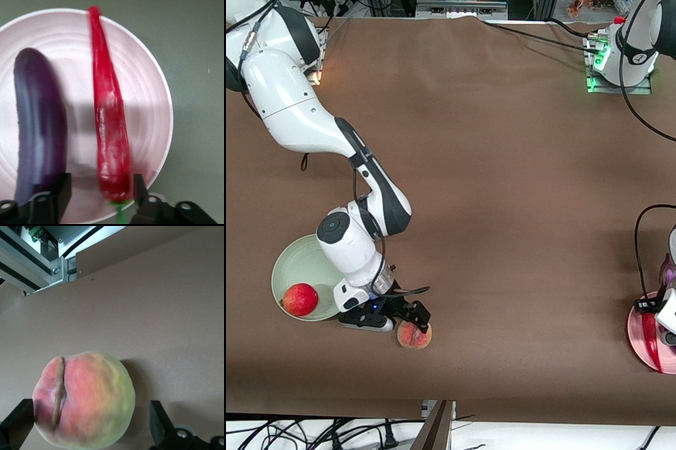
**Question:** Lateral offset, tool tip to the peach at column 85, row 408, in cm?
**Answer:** Left by 0.4cm.

